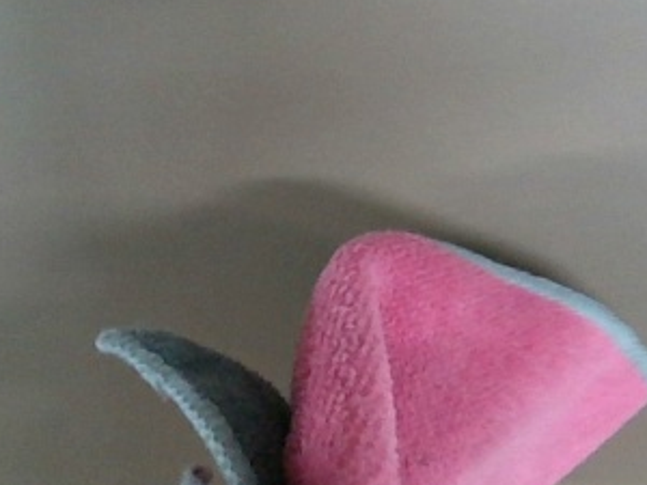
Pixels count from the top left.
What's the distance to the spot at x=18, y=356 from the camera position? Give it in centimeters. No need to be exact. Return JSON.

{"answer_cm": 26}

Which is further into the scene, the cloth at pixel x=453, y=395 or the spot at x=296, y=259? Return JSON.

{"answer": "spot at x=296, y=259"}

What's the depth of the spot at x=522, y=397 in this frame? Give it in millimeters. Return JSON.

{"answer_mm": 197}

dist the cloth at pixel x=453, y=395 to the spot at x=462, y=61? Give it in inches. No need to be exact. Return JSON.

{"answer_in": 3}

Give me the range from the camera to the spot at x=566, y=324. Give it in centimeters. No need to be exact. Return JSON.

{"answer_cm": 21}

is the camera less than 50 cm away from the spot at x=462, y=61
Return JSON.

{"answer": true}

